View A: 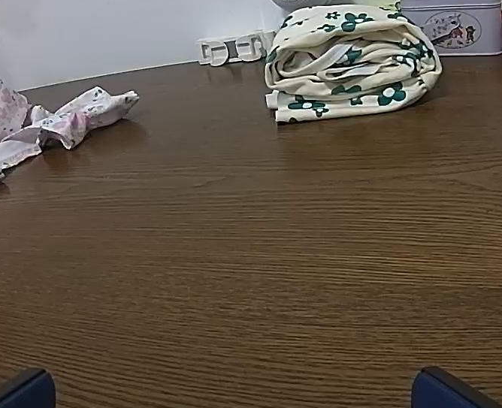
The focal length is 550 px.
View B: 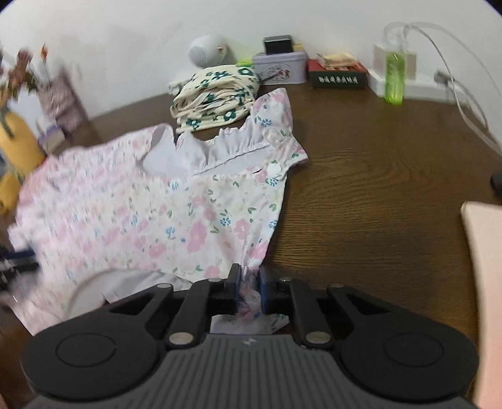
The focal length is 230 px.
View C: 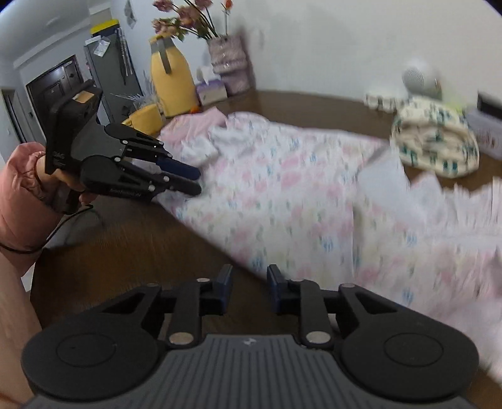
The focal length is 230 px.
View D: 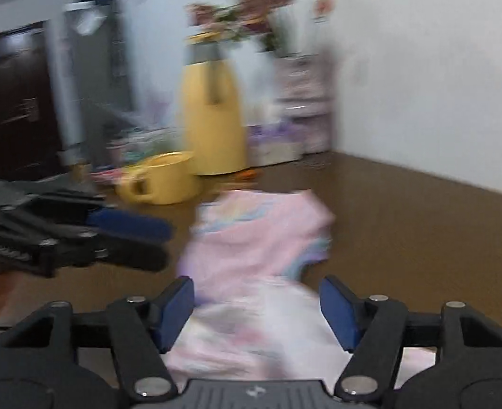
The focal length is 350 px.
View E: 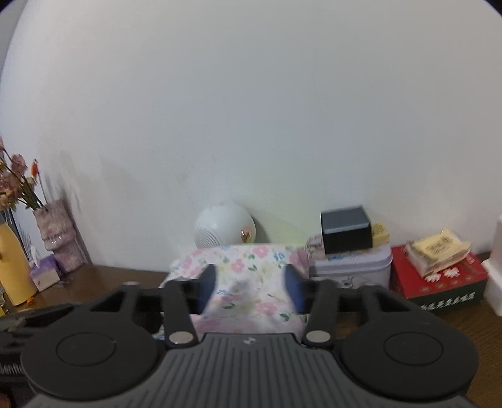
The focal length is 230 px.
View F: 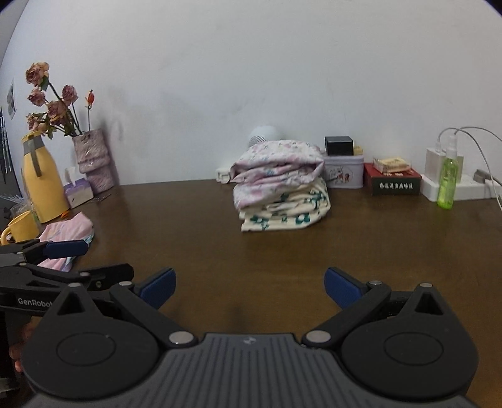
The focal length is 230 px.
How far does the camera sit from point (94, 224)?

roughly 19.3 inches

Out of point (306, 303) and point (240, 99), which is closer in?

point (306, 303)

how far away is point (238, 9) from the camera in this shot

roughly 16.3 inches

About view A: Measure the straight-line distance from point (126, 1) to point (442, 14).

roughly 16.4 inches

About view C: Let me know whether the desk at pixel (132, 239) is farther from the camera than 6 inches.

yes

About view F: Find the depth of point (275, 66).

roughly 18.1 inches

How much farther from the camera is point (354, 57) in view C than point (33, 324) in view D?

14.8 inches

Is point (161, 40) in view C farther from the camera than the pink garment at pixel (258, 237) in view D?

yes

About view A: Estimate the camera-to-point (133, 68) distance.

roughly 29.9 inches

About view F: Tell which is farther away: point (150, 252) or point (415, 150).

point (415, 150)

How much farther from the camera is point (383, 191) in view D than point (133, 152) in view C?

12.1 inches

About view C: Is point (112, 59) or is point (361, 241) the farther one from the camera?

point (112, 59)

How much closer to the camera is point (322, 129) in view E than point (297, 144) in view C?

3.0 inches

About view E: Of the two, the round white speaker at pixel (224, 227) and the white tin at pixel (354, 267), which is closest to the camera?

the white tin

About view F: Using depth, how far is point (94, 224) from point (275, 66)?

roughly 22.5 inches

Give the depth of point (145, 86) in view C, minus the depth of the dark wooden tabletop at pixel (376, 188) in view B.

82.7 inches

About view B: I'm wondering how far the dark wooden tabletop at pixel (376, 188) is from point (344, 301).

roughly 6.5 inches

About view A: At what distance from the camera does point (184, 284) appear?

roughly 10.6 inches

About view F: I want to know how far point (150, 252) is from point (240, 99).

roughly 16.0 inches

